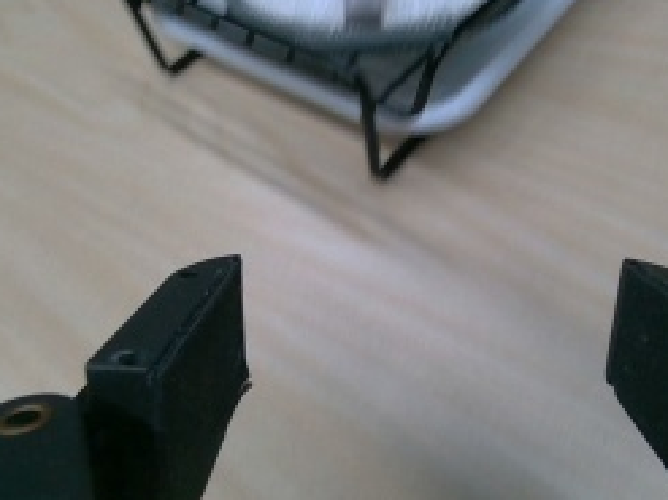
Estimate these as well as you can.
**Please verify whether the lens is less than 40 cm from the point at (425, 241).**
Yes

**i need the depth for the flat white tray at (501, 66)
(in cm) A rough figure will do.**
18 cm

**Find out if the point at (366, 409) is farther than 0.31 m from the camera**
No

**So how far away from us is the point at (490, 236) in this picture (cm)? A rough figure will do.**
17 cm

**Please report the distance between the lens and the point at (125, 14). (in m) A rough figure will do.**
0.27 m

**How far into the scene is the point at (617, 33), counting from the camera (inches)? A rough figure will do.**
8 in

